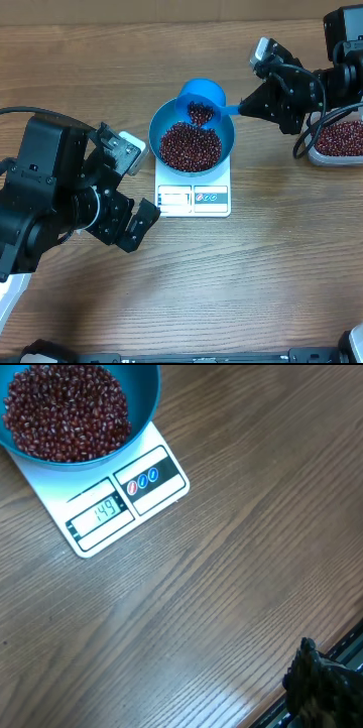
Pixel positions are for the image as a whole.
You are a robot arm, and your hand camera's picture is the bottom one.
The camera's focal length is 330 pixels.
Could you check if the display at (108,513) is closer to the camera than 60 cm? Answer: Yes.
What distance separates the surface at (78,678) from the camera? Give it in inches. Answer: Around 13.3 in.
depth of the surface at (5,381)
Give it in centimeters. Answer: Around 30.6 cm.
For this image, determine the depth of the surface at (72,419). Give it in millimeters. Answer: Around 312 mm.
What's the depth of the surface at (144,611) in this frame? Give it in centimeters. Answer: Around 36.6 cm.
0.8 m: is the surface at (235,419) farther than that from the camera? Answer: No.
